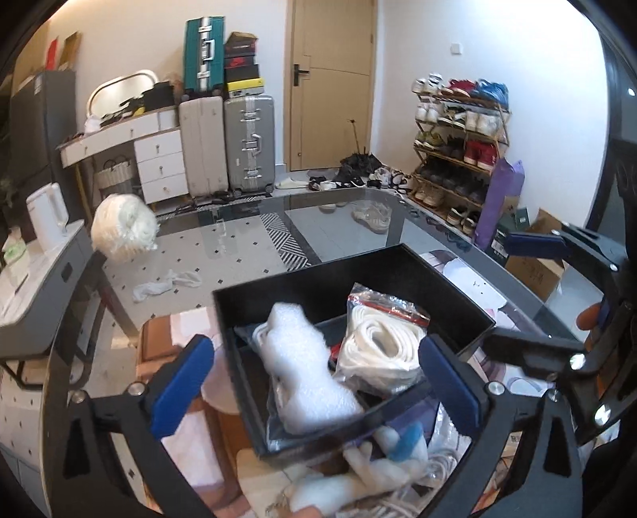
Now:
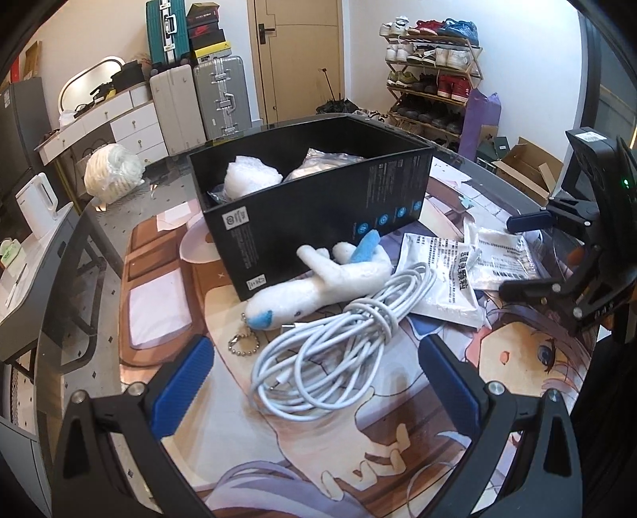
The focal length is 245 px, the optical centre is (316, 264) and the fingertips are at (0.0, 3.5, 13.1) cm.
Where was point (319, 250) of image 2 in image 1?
[362, 445]
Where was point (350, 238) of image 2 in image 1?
[393, 418]
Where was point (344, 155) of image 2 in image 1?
[392, 302]
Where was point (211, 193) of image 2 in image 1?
[238, 330]
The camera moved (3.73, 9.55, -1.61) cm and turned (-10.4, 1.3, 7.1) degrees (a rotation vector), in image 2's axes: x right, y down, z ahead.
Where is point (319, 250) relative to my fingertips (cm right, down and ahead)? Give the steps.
In image 1: (362, 445)
Lens distortion: too large to triangulate
Depth ≈ 15.4 cm
Right of the camera = (x - centre x) · depth / focal length = (319 - 316) · 15.4 / 245 = 0.2 cm
Down from the camera = (y - centre y) · depth / focal length = (250 - 264) · 15.4 / 245 = -0.9 cm
From the fingertips = (right, down, depth) - fingertips = (0.2, -0.9, 15.4) - (0.0, 3.5, 13.1) = (0.2, -4.4, 2.3) cm
Between the fingers? no
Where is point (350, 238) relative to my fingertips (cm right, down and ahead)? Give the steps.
In image 1: (393, 418)
Lens distortion: too large to triangulate
Depth ≈ 18.1 cm
Right of the camera = (x - centre x) · depth / focal length = (350 - 316) · 18.1 / 245 = 2.5 cm
Down from the camera = (y - centre y) · depth / focal length = (238 - 264) · 18.1 / 245 = -1.9 cm
From the fingertips = (right, down, depth) - fingertips = (2.5, -1.9, 18.1) - (0.0, 3.5, 13.1) = (2.5, -5.4, 5.0) cm
Between the fingers? no
